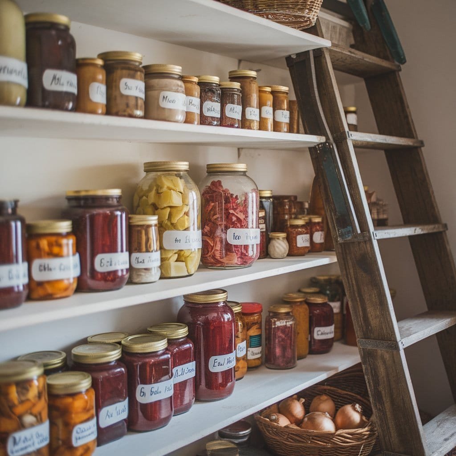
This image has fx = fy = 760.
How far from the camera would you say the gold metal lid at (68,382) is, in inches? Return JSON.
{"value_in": 50.3}

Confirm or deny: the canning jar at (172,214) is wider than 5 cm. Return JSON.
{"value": true}

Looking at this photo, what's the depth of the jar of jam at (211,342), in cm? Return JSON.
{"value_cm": 154.5}

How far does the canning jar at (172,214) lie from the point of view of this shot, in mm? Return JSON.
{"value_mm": 1465}

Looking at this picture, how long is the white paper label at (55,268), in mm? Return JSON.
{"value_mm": 81}

